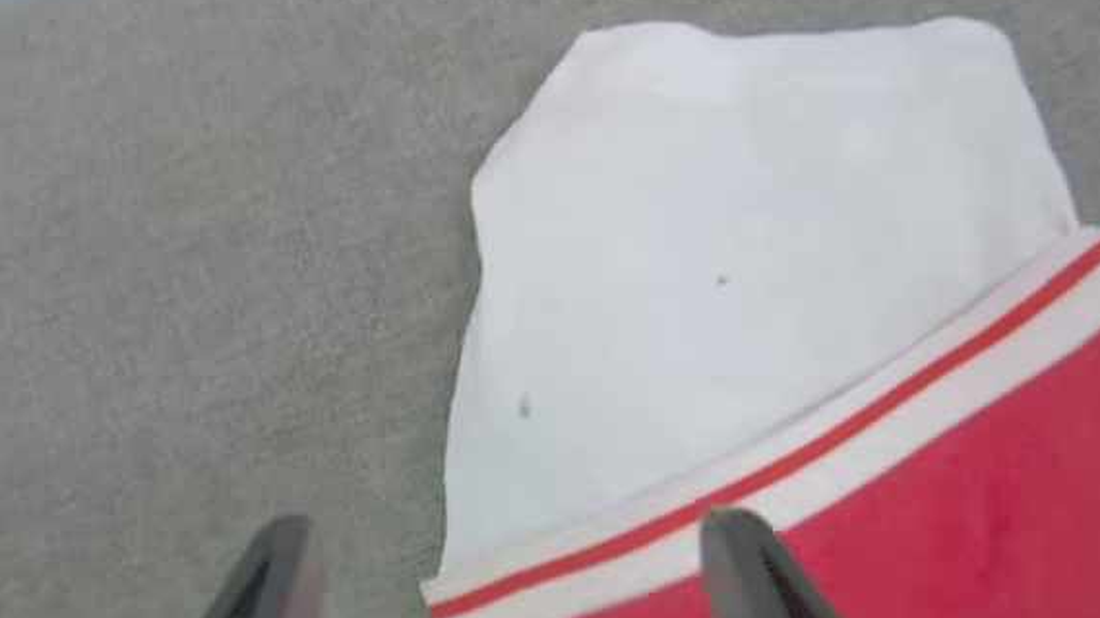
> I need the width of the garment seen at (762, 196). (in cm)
15.2 cm.
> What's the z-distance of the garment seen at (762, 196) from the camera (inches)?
8.8 in.
